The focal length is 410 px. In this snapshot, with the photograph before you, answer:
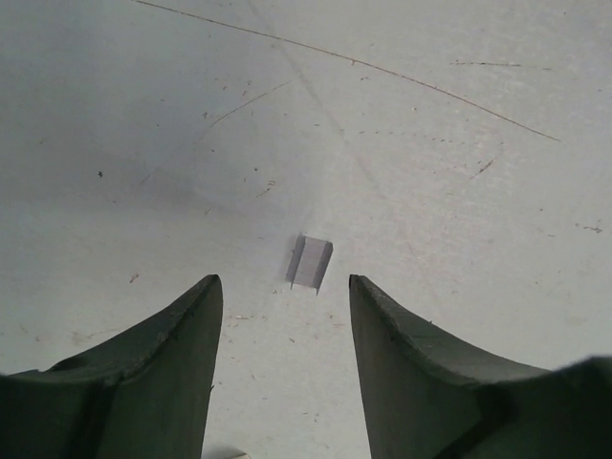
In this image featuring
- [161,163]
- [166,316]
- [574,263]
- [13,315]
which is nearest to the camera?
[166,316]

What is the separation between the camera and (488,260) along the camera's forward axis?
0.188 meters

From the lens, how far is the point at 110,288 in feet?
0.652

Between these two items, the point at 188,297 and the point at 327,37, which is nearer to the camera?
the point at 188,297

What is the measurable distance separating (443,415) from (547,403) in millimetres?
20

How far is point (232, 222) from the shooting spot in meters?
0.180

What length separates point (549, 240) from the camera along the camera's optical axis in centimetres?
18.2

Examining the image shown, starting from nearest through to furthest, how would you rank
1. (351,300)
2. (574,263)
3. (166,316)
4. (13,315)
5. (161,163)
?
(166,316) < (351,300) < (161,163) < (574,263) < (13,315)

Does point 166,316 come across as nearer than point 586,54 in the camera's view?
Yes

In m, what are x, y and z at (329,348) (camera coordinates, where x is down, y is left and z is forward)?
(0.062, -0.012, 0.215)

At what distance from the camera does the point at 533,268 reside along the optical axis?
189 mm

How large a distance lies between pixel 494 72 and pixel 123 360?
0.149m

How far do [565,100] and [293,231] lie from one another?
4.54 inches

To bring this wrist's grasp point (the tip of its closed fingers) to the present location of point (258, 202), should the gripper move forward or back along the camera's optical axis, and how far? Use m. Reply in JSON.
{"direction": "forward", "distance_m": 0.026}

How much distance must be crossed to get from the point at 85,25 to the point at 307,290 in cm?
14.0

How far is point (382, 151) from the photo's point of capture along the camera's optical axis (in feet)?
0.536

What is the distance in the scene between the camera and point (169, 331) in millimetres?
88

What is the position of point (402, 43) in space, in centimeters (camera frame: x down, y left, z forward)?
(-6.5, -3.3, 14.5)

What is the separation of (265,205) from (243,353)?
0.089 metres

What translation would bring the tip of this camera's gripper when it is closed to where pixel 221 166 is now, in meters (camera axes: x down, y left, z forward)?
(-0.044, 0.027, 0.018)

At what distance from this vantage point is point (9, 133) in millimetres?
161

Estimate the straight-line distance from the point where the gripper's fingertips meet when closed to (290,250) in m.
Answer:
0.038

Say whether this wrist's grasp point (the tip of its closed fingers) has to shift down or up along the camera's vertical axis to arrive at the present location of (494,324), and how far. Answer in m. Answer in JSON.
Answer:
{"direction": "down", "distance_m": 0.029}

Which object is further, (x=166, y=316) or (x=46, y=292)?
(x=46, y=292)

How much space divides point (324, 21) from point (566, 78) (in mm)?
89

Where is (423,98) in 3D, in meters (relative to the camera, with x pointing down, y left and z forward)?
(-0.048, -0.043, 0.154)

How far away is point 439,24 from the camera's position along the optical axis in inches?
5.57
